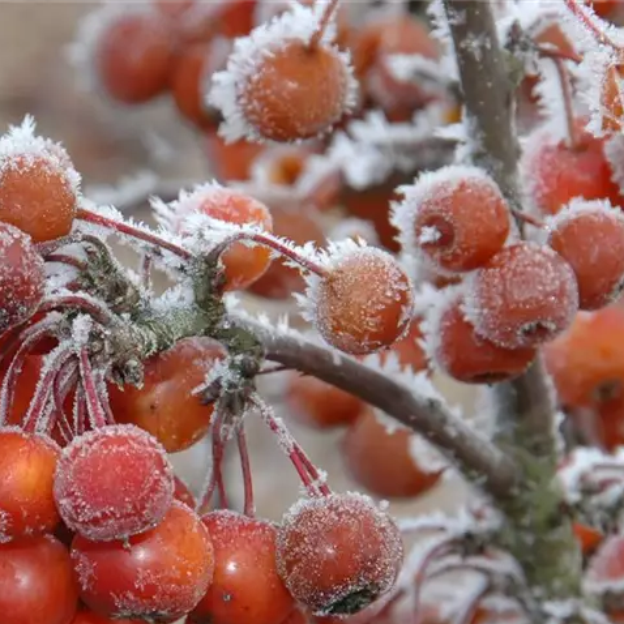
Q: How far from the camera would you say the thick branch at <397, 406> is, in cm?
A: 18.2
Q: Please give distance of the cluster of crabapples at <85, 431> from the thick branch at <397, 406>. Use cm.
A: 3.6
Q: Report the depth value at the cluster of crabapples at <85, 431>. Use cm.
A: 16.2
